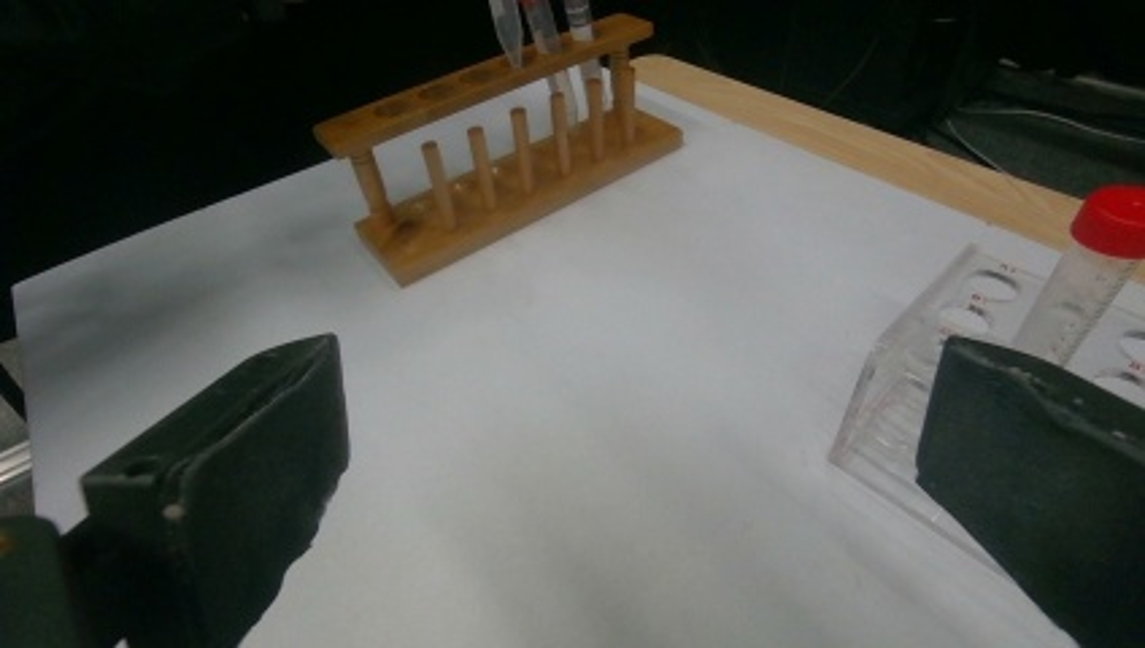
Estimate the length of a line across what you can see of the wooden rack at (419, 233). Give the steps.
Actual span ≈ 20.1 cm
Edges: (368, 201), (634, 87)
Span in the image = √((634 − 368)² + (201 − 87)²) = 289 px
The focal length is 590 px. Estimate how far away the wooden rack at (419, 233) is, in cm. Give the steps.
Depth = focal length × actual span / span in the image = 590 × 20.1 / 289 = 41.0 cm
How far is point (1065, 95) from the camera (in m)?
1.652
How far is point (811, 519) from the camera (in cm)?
23.5
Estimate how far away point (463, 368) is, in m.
0.310
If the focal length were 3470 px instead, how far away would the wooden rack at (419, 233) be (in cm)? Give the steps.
Depth = focal length × actual span / span in the image = 3470 × 20.1 / 289 = 241.3 cm
